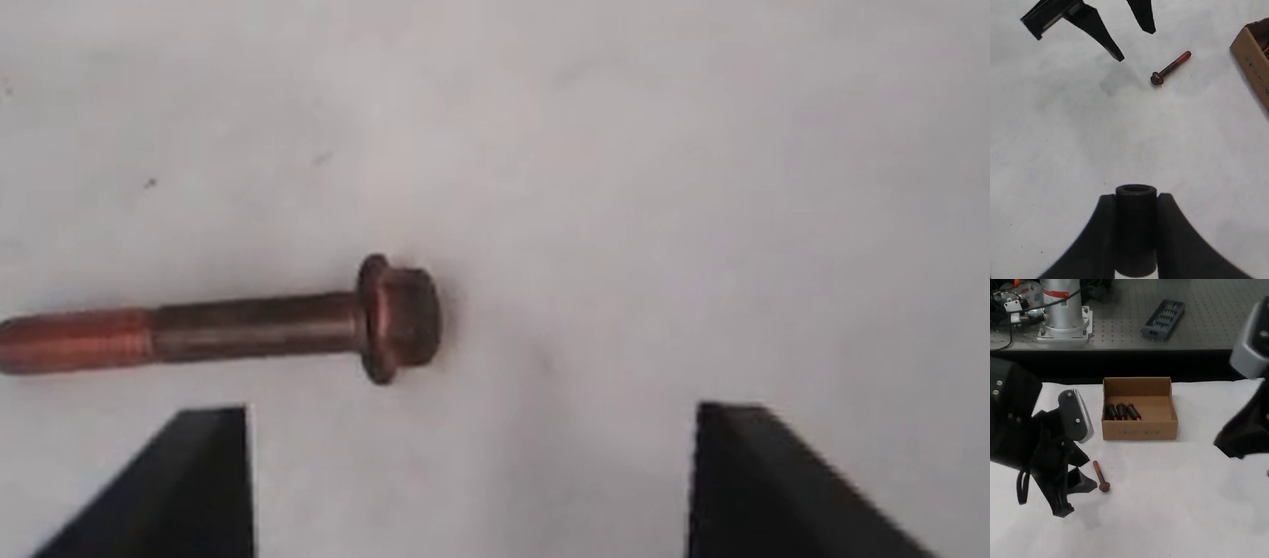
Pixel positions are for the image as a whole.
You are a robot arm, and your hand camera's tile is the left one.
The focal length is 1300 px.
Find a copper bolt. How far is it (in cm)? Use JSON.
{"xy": [218, 329], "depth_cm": 21.5}
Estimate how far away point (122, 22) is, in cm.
24.7
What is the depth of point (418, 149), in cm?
23.3
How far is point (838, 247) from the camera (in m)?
0.22
